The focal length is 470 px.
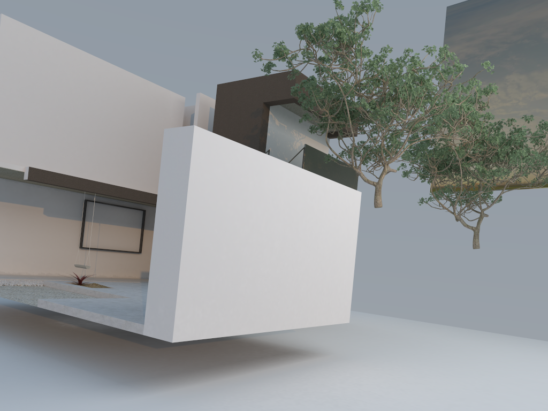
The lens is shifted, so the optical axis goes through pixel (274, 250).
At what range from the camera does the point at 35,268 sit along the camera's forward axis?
37.7 ft

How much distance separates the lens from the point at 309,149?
1240cm

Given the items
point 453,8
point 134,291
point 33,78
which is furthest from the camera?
point 453,8

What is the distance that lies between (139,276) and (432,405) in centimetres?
1012

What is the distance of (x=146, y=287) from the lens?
409 inches

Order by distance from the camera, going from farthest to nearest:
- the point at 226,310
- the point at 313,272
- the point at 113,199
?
the point at 113,199 → the point at 313,272 → the point at 226,310

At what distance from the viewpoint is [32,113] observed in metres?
11.2

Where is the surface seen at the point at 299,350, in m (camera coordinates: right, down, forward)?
(0.48, 1.87, 8.82)

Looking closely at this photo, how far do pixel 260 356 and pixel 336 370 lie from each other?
1315 millimetres

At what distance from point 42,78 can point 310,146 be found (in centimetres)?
674

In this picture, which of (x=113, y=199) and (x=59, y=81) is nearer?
(x=59, y=81)

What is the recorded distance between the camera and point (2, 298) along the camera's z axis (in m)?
11.9

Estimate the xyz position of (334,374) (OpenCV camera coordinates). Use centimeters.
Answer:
(90, 187, 710)

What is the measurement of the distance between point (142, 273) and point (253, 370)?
8.13m

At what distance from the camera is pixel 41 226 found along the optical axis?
11.5 metres

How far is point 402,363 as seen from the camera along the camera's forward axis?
8550mm

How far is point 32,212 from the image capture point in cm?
1134

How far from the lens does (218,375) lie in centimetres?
638

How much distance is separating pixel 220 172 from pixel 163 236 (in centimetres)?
99

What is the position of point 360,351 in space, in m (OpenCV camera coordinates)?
(1.71, 2.00, 9.34)

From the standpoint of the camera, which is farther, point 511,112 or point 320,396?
point 511,112

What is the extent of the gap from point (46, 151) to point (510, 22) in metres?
19.4

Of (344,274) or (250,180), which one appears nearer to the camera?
(250,180)
